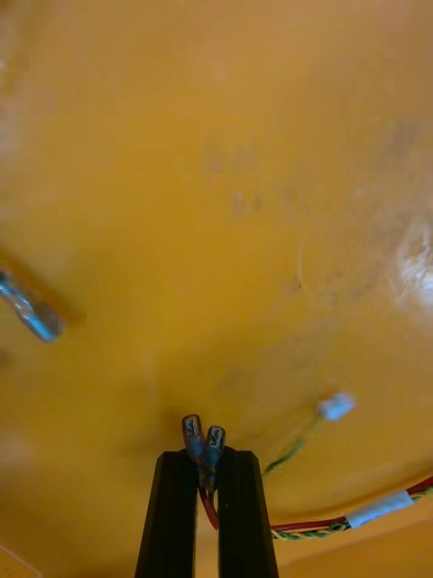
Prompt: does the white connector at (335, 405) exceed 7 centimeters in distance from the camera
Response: Yes.

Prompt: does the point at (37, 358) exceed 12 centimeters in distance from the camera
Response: No.

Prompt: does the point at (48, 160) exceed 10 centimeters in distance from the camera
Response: No.

